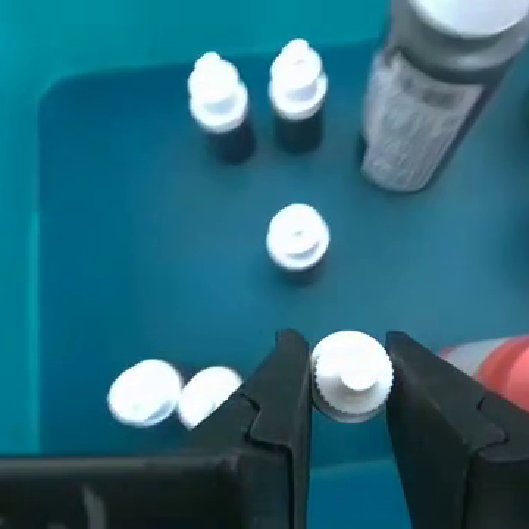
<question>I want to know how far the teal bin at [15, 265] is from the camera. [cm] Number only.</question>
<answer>16.5</answer>
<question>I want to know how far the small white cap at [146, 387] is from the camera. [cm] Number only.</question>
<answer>12.5</answer>
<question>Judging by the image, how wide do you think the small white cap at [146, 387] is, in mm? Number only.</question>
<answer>19</answer>
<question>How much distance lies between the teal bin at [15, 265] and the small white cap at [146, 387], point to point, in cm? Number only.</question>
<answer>7.8</answer>
